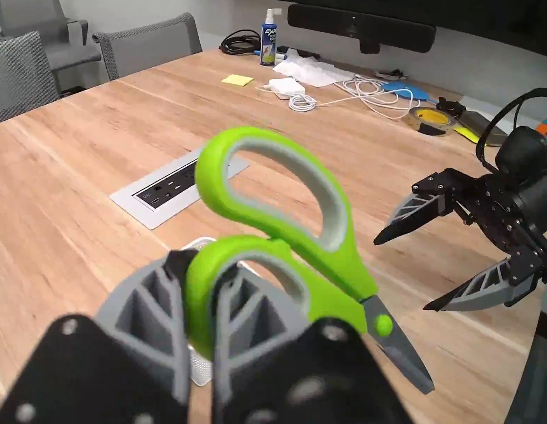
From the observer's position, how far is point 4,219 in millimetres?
474

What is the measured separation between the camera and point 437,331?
43.2cm

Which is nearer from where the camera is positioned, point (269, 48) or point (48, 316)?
point (48, 316)

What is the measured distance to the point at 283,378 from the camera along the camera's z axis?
0.07 m

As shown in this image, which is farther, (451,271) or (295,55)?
(295,55)

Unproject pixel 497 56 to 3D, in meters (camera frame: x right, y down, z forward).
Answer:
(0.666, -0.432, 0.955)

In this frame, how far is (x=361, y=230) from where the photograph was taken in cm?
55.7

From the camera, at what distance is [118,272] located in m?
0.44

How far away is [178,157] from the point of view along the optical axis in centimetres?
66.2

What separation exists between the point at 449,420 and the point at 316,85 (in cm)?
89.3

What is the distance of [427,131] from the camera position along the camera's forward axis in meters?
0.83

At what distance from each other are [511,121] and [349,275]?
1.06 metres

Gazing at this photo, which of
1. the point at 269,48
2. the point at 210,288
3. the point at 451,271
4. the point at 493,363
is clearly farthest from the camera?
the point at 269,48

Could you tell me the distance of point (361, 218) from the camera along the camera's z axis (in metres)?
0.58

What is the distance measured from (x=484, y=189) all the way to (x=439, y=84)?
36.12 inches

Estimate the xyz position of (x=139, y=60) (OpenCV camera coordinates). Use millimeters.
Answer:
(-448, -523, 1072)

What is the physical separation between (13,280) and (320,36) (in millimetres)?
1230

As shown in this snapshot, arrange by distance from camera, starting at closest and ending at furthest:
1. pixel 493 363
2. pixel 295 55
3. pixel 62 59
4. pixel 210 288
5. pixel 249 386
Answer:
pixel 249 386
pixel 210 288
pixel 493 363
pixel 295 55
pixel 62 59

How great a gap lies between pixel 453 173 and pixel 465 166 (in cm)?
43.6

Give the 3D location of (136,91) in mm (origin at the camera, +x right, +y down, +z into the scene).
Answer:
(-388, -347, 912)

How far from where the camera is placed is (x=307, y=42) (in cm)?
126.1

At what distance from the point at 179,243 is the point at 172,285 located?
40.9 centimetres
